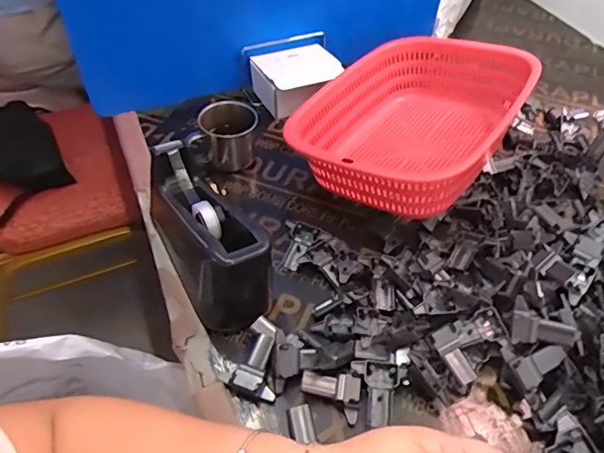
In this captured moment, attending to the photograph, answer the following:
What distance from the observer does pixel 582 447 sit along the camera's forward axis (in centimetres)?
43.7

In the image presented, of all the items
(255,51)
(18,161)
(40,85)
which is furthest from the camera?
(40,85)

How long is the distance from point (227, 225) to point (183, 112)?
31.2 centimetres

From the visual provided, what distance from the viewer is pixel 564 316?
46.6cm

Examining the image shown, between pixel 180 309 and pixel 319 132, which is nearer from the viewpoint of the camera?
pixel 180 309

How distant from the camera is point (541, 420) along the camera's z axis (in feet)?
1.482

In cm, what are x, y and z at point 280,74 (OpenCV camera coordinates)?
(-3.6, -25.5, 83.5)

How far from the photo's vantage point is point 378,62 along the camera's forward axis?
752 millimetres

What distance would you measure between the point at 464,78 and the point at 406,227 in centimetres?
31.3

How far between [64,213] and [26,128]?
0.286m

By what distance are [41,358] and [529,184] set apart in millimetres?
665

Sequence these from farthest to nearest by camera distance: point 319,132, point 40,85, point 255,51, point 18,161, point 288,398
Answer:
1. point 40,85
2. point 18,161
3. point 255,51
4. point 319,132
5. point 288,398

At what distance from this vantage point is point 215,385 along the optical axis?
1.589 ft

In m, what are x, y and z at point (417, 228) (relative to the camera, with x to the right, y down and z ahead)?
(0.140, 0.003, 0.595)

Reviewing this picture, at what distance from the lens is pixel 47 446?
1.094 feet

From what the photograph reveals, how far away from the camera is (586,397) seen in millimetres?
464

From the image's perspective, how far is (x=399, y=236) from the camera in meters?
0.594

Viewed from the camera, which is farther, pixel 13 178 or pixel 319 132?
pixel 13 178

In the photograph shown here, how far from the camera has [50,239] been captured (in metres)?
1.030

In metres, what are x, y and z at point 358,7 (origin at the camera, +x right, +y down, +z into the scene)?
(0.092, -0.356, 0.801)

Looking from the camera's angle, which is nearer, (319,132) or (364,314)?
(364,314)

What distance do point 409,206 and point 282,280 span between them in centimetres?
16.9

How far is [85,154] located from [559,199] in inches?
38.52
